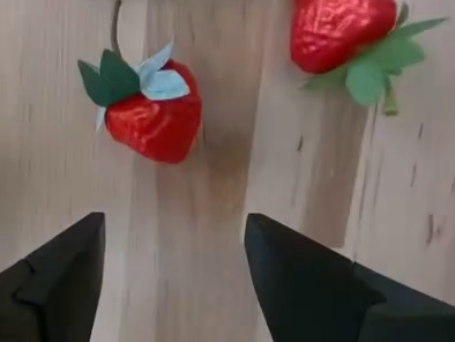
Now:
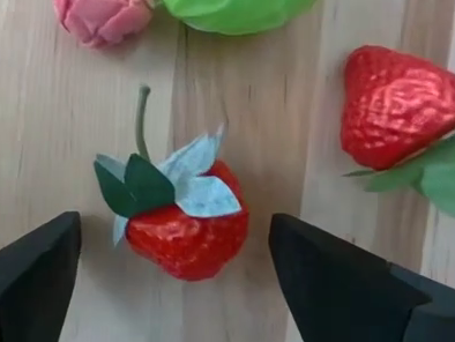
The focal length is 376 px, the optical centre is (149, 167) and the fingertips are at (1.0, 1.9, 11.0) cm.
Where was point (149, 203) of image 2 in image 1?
[121, 93]
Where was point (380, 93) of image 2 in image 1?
[314, 4]
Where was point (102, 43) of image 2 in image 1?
out of view
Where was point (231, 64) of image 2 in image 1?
out of view
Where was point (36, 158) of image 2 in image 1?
[33, 66]
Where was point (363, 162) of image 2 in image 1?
[305, 68]
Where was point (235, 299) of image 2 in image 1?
[200, 185]
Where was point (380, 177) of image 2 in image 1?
[319, 80]
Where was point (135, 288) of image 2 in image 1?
[118, 173]
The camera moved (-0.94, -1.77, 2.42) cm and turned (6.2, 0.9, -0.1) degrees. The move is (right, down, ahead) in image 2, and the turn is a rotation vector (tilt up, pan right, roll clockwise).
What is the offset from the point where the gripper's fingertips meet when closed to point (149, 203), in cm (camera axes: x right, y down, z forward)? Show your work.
Match in image 1: (121, 93)
Lens distortion: small
Corrected for the turn = (121, 93) rotated by (-6.2, -0.9, 0.1) degrees = (116, 134)
Shift in y = 134 - 203 = -69 px
Pixels from centre = 134 - 167 = -33 px
Depth = (focal length · move down - pixels from centre · move ahead) / shift = (376 · (-1.77) - (-33) · 2.42) / (-69) = (-665.52 - (-79.86)) / (-69) = -585.66 / (-69) = 8.5 cm
Right of the camera = (x - centre x) · depth / focal length = (149 - 149) · 8.5 / 376 = 0.0 cm
Down from the camera = (y - centre y) · depth / focal length = (203 - 167) · 8.5 / 376 = 0.8 cm
From the fingertips = (right, down, depth) - fingertips = (0.0, 0.8, 8.5) - (1.0, 1.9, 11.0) = (-1.0, -1.1, -2.5) cm
Between the fingers? no
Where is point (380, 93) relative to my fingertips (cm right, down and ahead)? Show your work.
Match in image 1: (314, 4)
Lens distortion: small
Corrected for the turn = (314, 4) rotated by (-6.2, -0.9, 0.1) degrees = (301, 51)
Shift in x = 301 - 380 = -79 px
Pixels from centre = 301 - 149 = 152 px
Depth = (focal length · move right - pixels from centre · move ahead) / shift = (376 · (-0.94) - 152 · 2.42) / (-79) = (-353.44 - 367.84) / (-79) = -721.28 / (-79) = 9.1 cm
Right of the camera = (x - centre x) · depth / focal length = (380 - 149) · 9.1 / 376 = 5.6 cm
Down from the camera = (y - centre y) · depth / focal length = (93 - 167) · 9.1 / 376 = -1.8 cm
From the fingertips = (right, down, depth) - fingertips = (5.6, -1.8, 9.1) - (1.0, 1.9, 11.0) = (4.6, -3.7, -1.9) cm
Between the fingers? no
